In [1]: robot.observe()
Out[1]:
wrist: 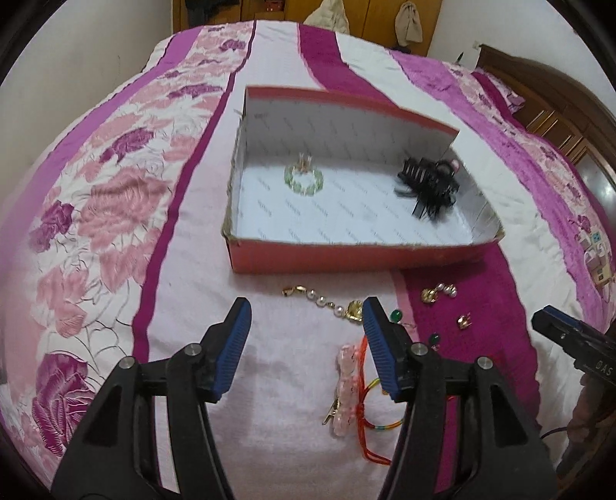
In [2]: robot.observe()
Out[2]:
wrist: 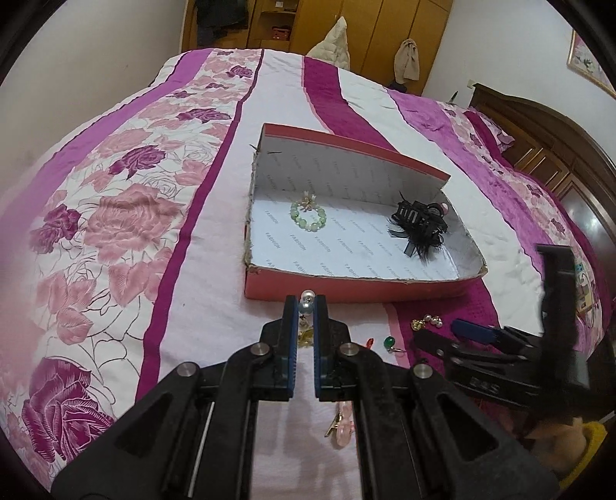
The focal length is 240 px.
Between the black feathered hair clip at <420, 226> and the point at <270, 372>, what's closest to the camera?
point at <270, 372>
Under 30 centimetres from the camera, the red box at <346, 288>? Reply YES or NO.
YES
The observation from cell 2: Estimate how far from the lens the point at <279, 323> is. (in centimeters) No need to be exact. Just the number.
10
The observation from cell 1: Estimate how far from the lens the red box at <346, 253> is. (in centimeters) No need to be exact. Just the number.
16
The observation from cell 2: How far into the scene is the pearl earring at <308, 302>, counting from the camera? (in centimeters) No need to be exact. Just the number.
12
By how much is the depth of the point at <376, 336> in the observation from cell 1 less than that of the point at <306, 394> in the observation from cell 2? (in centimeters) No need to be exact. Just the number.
6
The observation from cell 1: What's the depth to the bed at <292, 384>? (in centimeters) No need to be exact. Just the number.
13
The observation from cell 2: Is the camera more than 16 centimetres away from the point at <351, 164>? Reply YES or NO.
YES
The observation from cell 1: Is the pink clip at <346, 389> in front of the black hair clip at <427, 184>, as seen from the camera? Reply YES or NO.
YES
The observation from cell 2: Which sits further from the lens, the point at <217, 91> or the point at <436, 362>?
point at <217, 91>
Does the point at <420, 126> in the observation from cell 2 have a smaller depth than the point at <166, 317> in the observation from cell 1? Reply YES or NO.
NO
